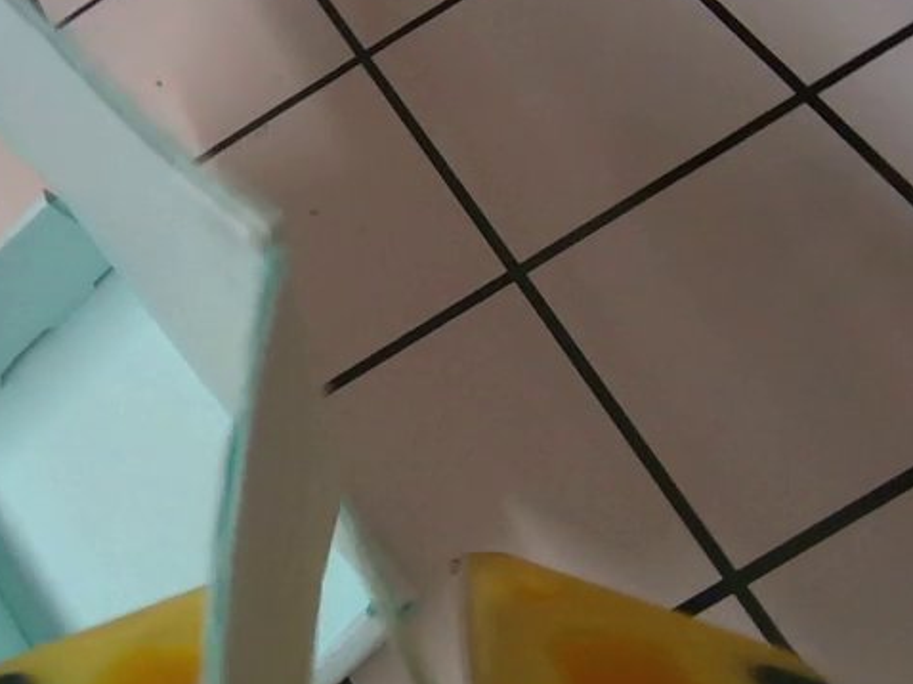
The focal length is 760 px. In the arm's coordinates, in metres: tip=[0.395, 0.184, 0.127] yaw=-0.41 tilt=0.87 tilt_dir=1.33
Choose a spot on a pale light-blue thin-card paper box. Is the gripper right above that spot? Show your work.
Pale light-blue thin-card paper box: pixel (88, 442)
Where the gripper would land: (471, 608)
Gap right in the picture: about -0.119 m
Gap up in the picture: about 0.053 m
Picture right, in the arm's axes = (cos(yaw), sin(yaw)) = (cos(-0.41), sin(-0.41)) = (0.917, -0.399)
Picture up, in the arm's axes = (-sin(yaw), cos(yaw)) = (0.399, 0.917)
Move = gap right * picture right + gap up * picture up = -0.119 * (0.917, -0.399) + 0.053 * (0.399, 0.917) = (-0.088, 0.096) m
New position = tip + move = (0.395, 0.184) + (-0.088, 0.096) = (0.307, 0.280) m
Length of the move = sqrt((-0.088)^2 + 0.096^2) = 0.130 m
Lined up (within 0.02 m)? 0.130 >= 0.02, so no
